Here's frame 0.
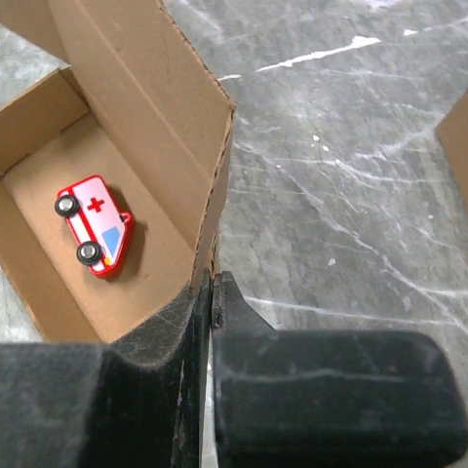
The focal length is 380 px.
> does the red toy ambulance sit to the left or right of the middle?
left
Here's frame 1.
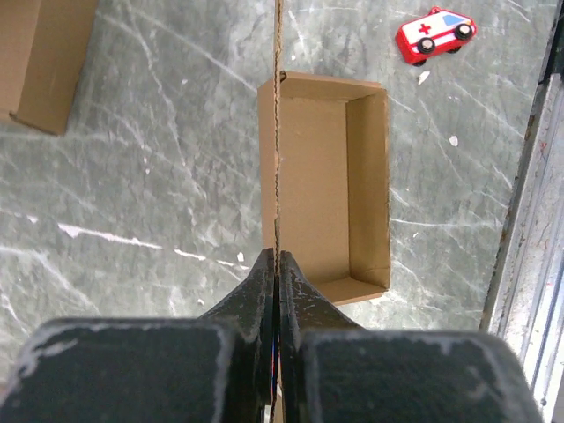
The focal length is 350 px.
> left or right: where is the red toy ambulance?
right
